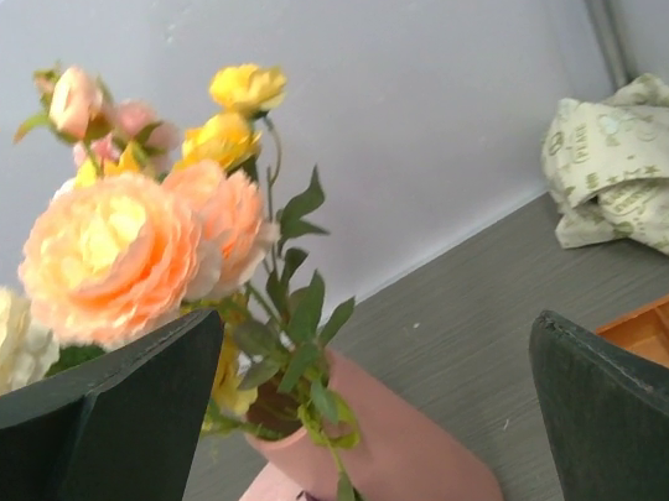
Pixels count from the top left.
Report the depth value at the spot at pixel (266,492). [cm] 70.4 cm.
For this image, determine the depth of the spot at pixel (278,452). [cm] 36.4 cm.
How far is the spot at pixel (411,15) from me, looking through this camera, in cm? 63.6 cm.
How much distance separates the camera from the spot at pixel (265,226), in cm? 27.5 cm.
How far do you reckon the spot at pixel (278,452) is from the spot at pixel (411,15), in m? 0.516 m.
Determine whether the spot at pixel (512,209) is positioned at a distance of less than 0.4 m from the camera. No.
